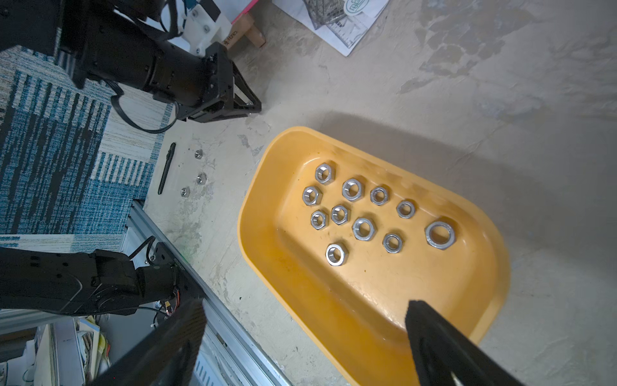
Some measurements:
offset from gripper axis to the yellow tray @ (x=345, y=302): 4.6 cm to the right, 13.1 cm down
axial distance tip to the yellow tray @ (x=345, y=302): 10.9 cm
